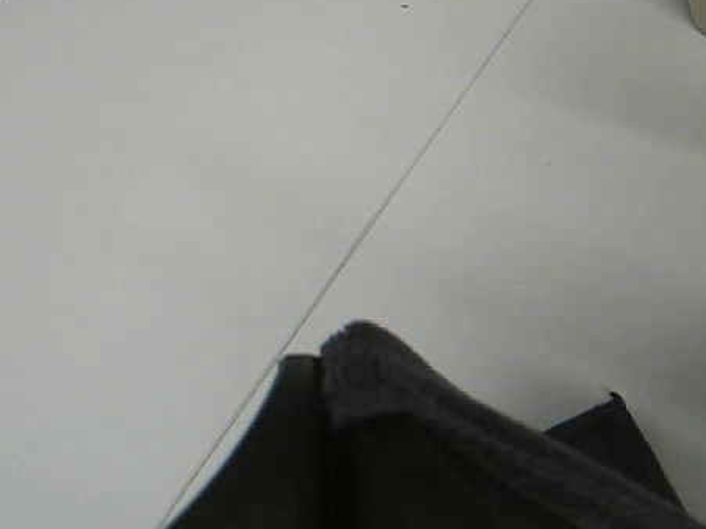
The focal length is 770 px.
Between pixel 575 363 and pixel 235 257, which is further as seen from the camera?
pixel 235 257

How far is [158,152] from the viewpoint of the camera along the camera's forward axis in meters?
0.652

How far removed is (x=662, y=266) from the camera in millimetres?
465

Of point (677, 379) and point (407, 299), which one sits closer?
point (677, 379)

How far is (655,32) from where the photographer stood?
0.533m

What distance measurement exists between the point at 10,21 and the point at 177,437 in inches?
21.19

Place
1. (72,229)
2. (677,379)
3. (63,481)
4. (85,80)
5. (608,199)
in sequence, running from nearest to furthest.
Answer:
(677,379)
(608,199)
(63,481)
(72,229)
(85,80)

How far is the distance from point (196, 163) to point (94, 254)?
0.111 meters

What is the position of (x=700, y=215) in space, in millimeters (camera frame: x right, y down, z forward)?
(206, -30, 470)

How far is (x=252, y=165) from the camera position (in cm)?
60.9

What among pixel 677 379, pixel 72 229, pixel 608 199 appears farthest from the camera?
pixel 72 229

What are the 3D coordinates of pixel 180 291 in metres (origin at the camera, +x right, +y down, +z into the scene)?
(-0.130, 0.021, 0.582)

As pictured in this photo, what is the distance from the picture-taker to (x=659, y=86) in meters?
0.514

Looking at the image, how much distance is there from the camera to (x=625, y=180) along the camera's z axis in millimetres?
495

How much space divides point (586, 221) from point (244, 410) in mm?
254

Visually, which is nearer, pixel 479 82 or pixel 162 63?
pixel 479 82

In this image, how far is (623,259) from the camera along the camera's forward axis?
475 mm

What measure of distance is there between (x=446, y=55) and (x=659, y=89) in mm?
156

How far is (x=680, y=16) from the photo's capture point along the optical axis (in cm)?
53.1

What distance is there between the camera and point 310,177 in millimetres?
584

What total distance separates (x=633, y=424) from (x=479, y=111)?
0.238 m

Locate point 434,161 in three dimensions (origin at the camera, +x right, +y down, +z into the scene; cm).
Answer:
(5.8, -7.3, 55.1)

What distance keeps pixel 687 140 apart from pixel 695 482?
20.8cm
